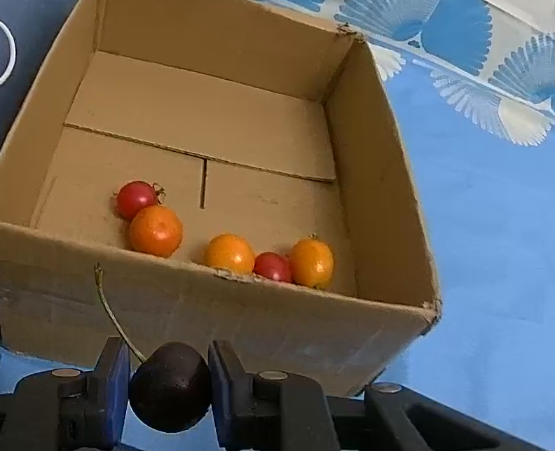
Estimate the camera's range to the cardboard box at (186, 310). 29.0 cm
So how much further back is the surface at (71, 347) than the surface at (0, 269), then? 5.8 cm
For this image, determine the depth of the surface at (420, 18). 75.2 cm
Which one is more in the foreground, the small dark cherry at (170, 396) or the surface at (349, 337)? the small dark cherry at (170, 396)
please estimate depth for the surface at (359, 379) 36.0 cm
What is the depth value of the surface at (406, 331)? 31.7 cm
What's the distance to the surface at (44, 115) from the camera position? 35.5 cm
